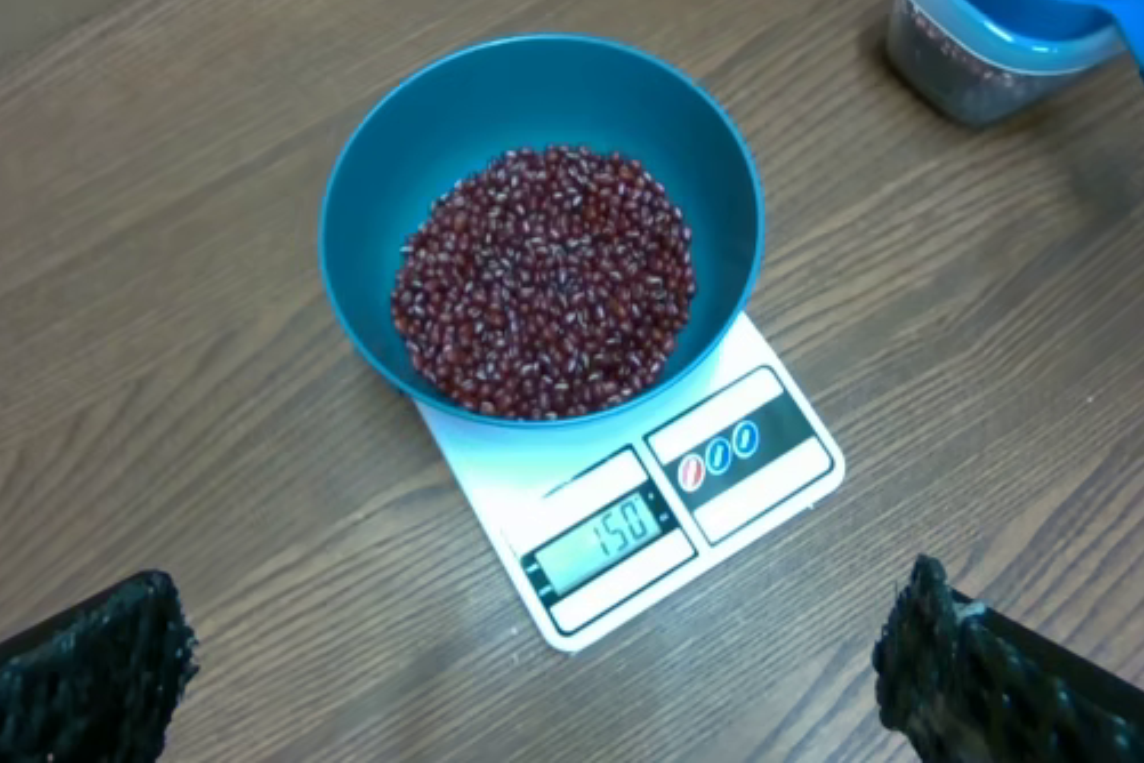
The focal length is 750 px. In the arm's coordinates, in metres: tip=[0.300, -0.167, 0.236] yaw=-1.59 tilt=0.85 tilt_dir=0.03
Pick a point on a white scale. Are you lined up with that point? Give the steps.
White scale: at (619, 501)
Spot straight below the gripper: (573, 645)
Error right in the picture ~ 0.021 m
Error up in the picture ~ 0.058 m
Picture right, in the arm's axes = (cos(yaw), sin(yaw)) = (cos(-1.59), sin(-1.59)) = (-0.019, -1.000)
Picture up, in the arm's axes = (-sin(yaw), cos(yaw)) = (1.000, -0.019)
Move = error right * picture right + error up * picture up = 0.021 * (-0.019, -1.000) + 0.058 * (1.000, -0.019) = (0.058, -0.022) m
Target = tip + move = (0.300, -0.167) + (0.058, -0.022) = (0.358, -0.189) m
Distance to move = sqrt(0.058**2 + (-0.022)**2) = 0.062 m
Lined up (within 0.02 m)? 0.062 >= 0.02, so no
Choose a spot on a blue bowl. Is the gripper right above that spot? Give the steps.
Blue bowl: at (533, 90)
Spot straight below the gripper: (573, 645)
Error right in the picture ~ -0.015 m
Error up in the picture ~ 0.227 m
Picture right, in the arm's axes = (cos(yaw), sin(yaw)) = (cos(-1.59), sin(-1.59)) = (-0.019, -1.000)
Picture up, in the arm's axes = (-sin(yaw), cos(yaw)) = (1.000, -0.019)
Move = error right * picture right + error up * picture up = -0.015 * (-0.019, -1.000) + 0.227 * (1.000, -0.019) = (0.227, 0.011) m
Target = tip + move = (0.300, -0.167) + (0.227, 0.011) = (0.527, -0.156) m
Distance to move = sqrt(0.227**2 + 0.011**2) = 0.227 m
Lined up (within 0.02 m)? 0.227 >= 0.02, so no
